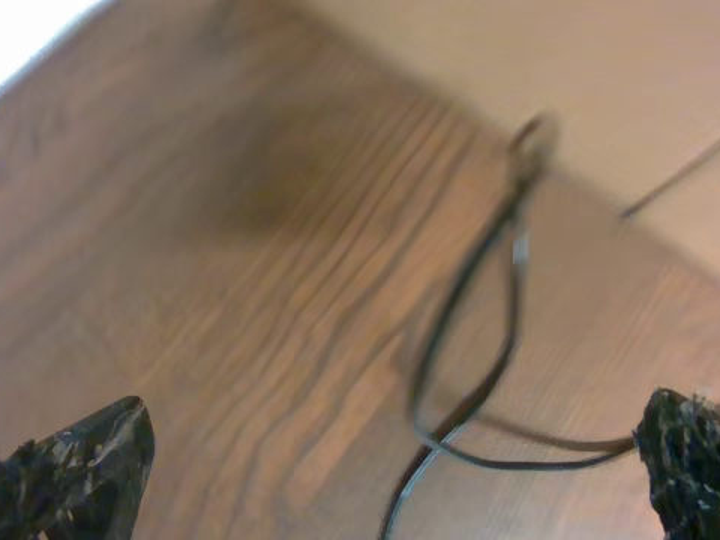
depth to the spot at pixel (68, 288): 12.4 inches
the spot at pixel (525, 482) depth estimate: 10.8 inches
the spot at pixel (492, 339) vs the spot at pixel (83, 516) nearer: the spot at pixel (83, 516)
